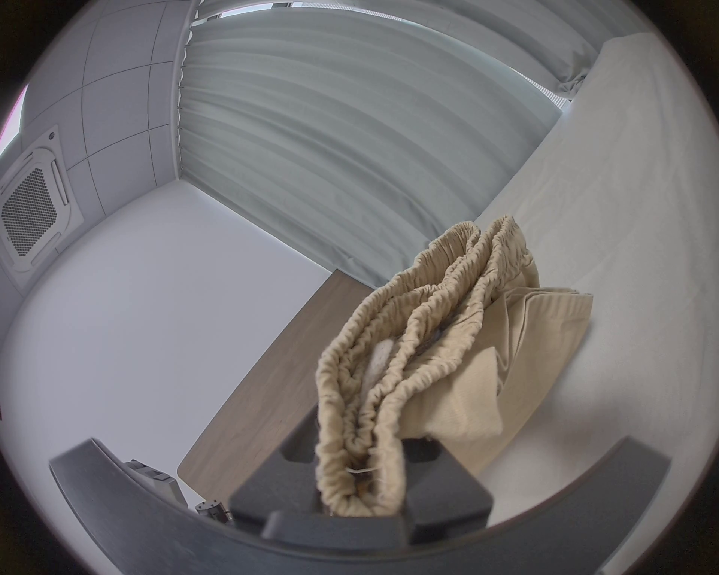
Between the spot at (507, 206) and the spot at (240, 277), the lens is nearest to the spot at (507, 206).
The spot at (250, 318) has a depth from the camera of 1.004 m.
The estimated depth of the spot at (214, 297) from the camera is 0.988 m.
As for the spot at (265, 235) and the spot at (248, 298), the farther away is the spot at (265, 235).
